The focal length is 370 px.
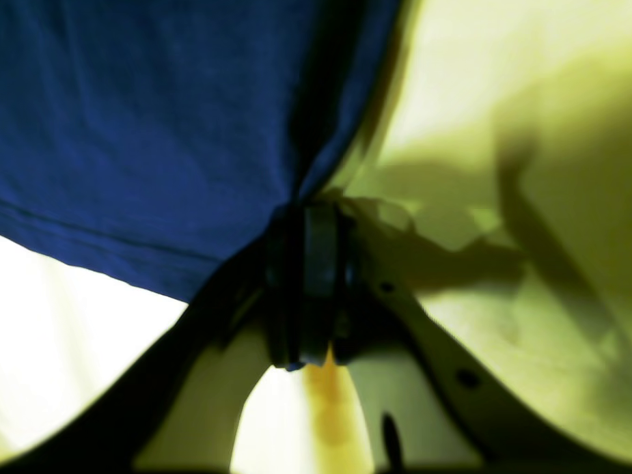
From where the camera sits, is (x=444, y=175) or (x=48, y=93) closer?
(x=444, y=175)

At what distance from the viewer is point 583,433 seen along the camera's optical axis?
0.111 meters

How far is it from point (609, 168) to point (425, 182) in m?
0.041

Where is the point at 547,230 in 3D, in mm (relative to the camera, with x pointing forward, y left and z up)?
(95, -58, 2)

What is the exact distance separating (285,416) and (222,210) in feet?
0.353

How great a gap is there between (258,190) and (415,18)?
67 millimetres

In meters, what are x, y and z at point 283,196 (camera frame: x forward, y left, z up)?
(0.120, 0.011, 0.013)

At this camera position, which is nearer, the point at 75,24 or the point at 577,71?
the point at 577,71

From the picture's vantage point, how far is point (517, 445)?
5.0 cm

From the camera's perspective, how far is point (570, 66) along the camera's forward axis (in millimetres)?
80

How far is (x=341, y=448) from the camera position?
6.62 inches

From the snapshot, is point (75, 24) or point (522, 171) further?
point (75, 24)

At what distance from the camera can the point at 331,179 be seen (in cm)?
11.0

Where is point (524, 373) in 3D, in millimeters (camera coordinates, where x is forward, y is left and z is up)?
(113, -63, -41)

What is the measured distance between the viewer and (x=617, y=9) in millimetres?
74

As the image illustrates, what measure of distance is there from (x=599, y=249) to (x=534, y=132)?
33 millimetres

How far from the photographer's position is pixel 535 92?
8.5 centimetres

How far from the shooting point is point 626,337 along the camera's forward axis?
96 millimetres

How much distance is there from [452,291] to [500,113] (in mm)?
52

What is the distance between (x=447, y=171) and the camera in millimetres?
101

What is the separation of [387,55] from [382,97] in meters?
0.010
